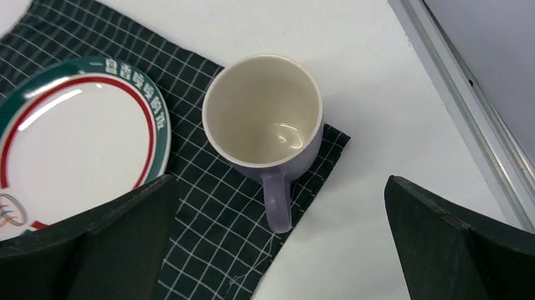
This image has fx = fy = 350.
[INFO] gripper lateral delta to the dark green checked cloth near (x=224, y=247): 5 cm to the left
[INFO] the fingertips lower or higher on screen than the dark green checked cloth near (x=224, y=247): higher
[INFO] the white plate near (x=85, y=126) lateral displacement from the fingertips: 20 cm to the left
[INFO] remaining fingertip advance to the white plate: 15 cm
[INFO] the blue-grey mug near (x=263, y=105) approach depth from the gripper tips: 12 cm
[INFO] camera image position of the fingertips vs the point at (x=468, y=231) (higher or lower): higher
